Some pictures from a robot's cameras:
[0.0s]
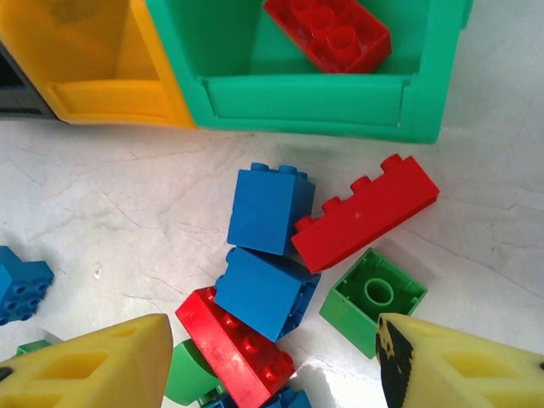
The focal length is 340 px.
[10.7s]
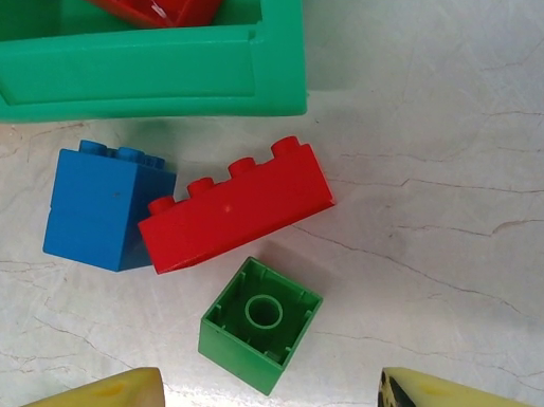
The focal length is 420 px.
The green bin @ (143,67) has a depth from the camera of 12.9cm.
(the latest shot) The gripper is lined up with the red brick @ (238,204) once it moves 1.0cm to the left and 2.2cm up.
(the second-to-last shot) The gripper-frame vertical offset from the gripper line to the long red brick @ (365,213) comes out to 0.7cm up.
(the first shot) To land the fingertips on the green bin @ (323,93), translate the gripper 2.2cm to the right, 5.2cm up and 8.1cm forward.
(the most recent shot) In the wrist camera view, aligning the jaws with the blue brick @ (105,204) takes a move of 5.6cm to the left and 1.8cm up.
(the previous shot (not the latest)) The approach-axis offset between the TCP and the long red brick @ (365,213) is 5.7cm.
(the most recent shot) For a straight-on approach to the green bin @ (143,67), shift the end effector 3.9cm to the left and 6.2cm up.
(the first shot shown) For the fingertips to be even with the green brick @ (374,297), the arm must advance 5.2cm.
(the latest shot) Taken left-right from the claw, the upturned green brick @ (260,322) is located 0.3cm to the left.
